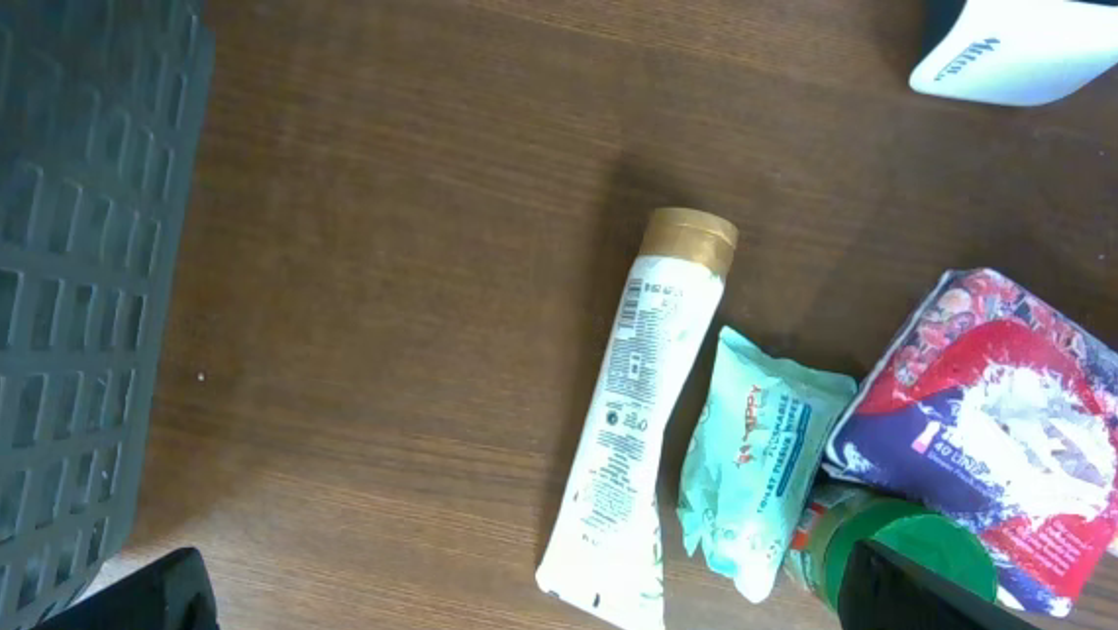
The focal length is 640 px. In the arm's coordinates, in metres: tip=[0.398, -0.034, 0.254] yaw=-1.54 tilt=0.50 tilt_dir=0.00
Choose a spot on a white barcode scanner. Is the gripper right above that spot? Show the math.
White barcode scanner: at (1020, 52)
Spot straight below the gripper: (520, 436)
Offset right in the picture ≈ 0.251 m
Offset up in the picture ≈ 0.199 m
Picture right, in the arm's axes = (cos(yaw), sin(yaw)) = (cos(-1.54), sin(-1.54)) = (0.031, -1.000)
Picture up, in the arm's axes = (-sin(yaw), cos(yaw)) = (1.000, 0.031)
Move = offset right × picture right + offset up × picture up = 0.251 × (0.031, -1.000) + 0.199 × (1.000, 0.031) = (0.207, -0.245) m
New position = tip + move = (0.398, -0.034) + (0.207, -0.245) = (0.605, -0.279) m
Distance to move = √(0.207² + (-0.245)²) = 0.321 m
Lined up (within 0.02 m)? 0.321 ≥ 0.02, so no
